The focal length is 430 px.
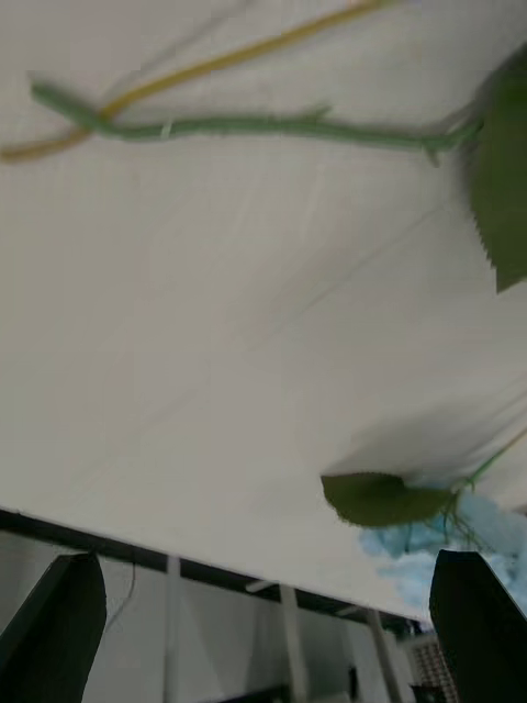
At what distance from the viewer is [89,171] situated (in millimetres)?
180

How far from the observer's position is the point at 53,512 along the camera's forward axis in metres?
0.375

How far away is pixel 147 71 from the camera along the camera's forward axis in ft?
0.519

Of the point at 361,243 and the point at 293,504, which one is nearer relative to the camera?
the point at 361,243

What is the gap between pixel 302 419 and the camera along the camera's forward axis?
321mm

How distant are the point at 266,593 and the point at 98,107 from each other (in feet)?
10.255

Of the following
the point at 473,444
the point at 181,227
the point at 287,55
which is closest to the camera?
the point at 287,55

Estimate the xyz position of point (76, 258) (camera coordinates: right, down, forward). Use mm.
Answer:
(-88, -46, 208)

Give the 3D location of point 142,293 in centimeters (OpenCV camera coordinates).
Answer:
(-6.1, -3.1, 22.7)

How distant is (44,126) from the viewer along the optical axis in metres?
0.167

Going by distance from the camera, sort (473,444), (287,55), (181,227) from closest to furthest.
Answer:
(287,55)
(181,227)
(473,444)

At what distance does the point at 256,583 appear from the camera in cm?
266.0

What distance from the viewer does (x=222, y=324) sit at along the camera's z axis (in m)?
0.248

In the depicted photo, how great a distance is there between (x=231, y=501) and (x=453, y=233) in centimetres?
29.4

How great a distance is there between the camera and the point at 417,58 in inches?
6.53

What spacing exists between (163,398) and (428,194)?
0.197 m

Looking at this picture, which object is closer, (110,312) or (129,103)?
(129,103)

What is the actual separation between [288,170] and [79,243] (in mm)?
102

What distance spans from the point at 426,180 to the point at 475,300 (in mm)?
92

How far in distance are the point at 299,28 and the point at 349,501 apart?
0.339 metres

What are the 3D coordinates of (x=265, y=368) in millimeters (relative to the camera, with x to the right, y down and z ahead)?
(5, 10, 278)

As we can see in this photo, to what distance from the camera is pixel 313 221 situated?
0.687 feet

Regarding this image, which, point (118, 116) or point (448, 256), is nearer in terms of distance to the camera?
point (118, 116)
